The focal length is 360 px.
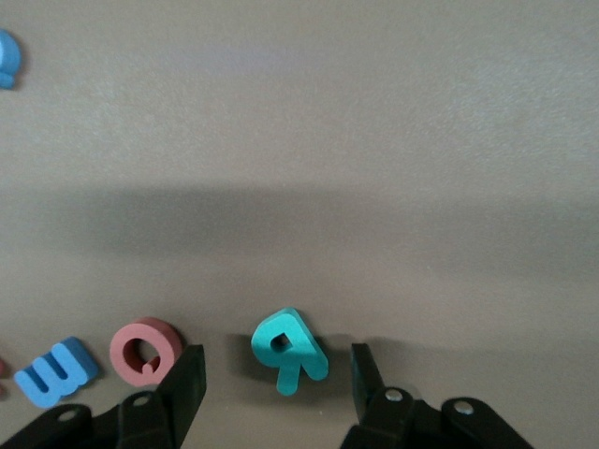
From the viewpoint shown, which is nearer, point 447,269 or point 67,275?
point 447,269

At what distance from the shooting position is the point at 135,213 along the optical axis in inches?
6.53

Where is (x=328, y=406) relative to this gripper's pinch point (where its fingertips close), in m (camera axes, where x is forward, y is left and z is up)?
(0.004, -0.023, -0.024)

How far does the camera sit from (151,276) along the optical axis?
16.9cm

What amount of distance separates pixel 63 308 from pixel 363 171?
0.160 m

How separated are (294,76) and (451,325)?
0.407ft

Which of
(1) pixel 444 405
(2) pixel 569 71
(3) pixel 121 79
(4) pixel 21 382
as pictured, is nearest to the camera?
(1) pixel 444 405

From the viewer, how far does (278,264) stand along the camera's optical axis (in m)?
0.161

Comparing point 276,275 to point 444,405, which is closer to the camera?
point 444,405

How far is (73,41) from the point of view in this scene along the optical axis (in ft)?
0.517

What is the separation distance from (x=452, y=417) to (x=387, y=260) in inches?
2.64

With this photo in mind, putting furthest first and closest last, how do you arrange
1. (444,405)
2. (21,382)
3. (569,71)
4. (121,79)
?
(21,382)
(121,79)
(569,71)
(444,405)

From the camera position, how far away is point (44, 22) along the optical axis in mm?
158

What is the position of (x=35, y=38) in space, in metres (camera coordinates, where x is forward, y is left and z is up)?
(0.160, 0.119, 0.083)

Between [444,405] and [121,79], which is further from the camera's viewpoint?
[121,79]

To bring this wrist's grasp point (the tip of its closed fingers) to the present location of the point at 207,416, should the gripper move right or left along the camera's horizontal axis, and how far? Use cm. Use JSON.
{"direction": "left", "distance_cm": 3.6}

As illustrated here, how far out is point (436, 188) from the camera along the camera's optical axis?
0.147m

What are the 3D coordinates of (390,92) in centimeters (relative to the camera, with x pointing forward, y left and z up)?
(14.4, -3.5, 5.3)

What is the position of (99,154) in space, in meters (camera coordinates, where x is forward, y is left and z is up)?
(0.164, 0.092, 0.032)

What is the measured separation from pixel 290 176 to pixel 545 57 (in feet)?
0.351

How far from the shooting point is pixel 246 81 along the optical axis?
15.0 centimetres

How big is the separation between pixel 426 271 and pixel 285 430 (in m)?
0.101

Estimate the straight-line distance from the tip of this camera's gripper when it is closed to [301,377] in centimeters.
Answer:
1.5

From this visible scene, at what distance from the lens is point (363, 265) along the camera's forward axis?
15.6 cm

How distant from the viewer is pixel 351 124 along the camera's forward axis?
5.81 inches

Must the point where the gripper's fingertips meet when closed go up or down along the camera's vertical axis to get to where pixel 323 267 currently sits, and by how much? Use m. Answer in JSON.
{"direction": "up", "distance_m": 0.041}

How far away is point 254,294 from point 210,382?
51mm
